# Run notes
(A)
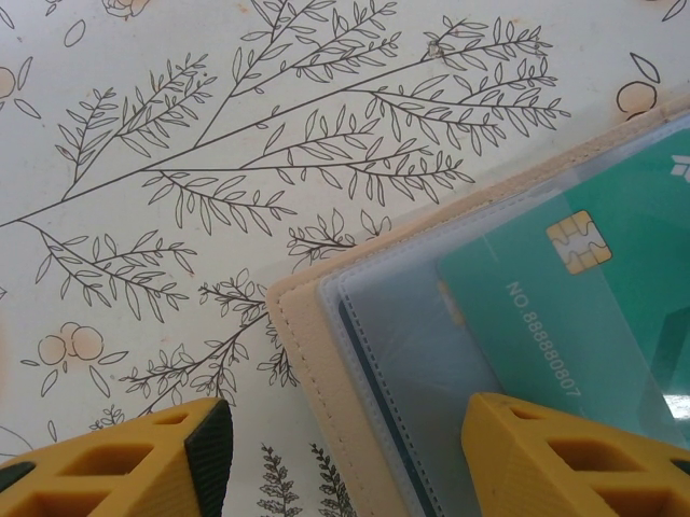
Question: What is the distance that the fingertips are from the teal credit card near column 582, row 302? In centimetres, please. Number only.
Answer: 5.5

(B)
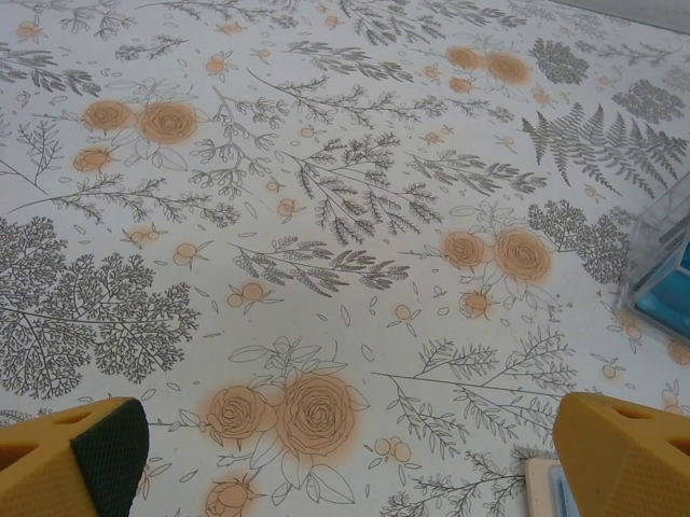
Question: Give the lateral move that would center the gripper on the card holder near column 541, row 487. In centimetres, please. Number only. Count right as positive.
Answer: +10.4

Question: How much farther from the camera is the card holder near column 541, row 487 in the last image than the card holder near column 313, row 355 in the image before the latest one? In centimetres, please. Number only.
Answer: 11.5

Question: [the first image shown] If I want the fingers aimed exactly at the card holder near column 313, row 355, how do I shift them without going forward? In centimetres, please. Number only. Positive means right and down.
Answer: -0.9, -0.3

